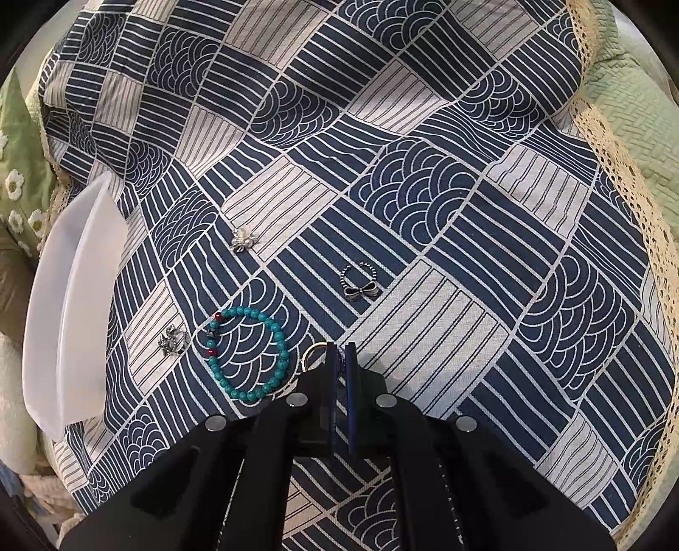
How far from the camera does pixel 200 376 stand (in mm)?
154

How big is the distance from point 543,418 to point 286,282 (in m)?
0.18

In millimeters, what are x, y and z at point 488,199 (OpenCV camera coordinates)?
(101, -56, 148)

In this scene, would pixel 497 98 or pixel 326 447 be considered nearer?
pixel 326 447

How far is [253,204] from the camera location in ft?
0.65

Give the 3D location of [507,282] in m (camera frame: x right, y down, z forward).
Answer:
(0.102, 0.000, 0.134)

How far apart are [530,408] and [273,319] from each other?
16.6 centimetres

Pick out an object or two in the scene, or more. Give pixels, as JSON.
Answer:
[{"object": "bow-shaped ring", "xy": [360, 283]}, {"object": "turquoise bead bracelet", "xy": [251, 356]}, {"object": "small gold-toned ring", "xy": [313, 355]}, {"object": "star-shaped ring", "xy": [173, 340]}]

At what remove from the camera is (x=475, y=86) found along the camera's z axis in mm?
170

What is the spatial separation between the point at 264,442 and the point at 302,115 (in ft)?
0.85

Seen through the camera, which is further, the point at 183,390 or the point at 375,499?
the point at 183,390

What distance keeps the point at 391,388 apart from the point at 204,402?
12.3 centimetres

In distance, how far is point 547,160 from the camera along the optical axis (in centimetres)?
14.3

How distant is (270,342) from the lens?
0.507 feet

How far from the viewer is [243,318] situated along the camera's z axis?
0.16 m

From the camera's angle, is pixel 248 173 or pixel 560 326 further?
pixel 248 173

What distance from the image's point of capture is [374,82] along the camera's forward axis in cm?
18.5

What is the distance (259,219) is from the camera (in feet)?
0.62
